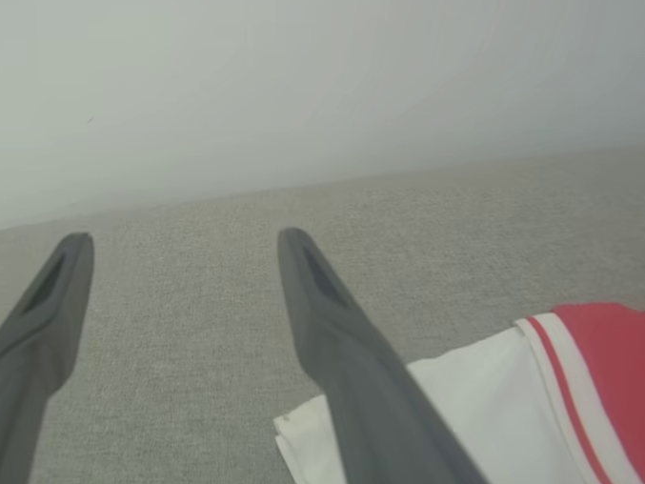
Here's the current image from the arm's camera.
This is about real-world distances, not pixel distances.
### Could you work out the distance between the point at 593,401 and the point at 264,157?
approx. 16.7in

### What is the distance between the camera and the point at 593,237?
approx. 12.6in

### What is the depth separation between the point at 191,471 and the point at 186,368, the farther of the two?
approx. 1.8in

